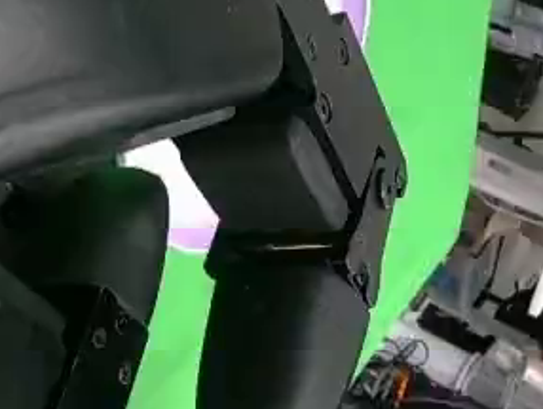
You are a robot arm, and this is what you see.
How far back from the spot at [393, 252] is the spot at [496, 185] along the optical axis? I need it in cm.
The spot at [496, 185] is farther from the camera than the spot at [393, 252] by 157 centimeters.
How far back from the spot at [194, 261] is the spot at [412, 379] along the optical axis? I need it in cm.
The spot at [412, 379] is farther from the camera than the spot at [194, 261] by 215 centimeters.
How far off is the spot at [456, 295] from whoever took this picture? I need it in cm.
By my estimate, the spot at [456, 295] is 292 centimeters from the camera.
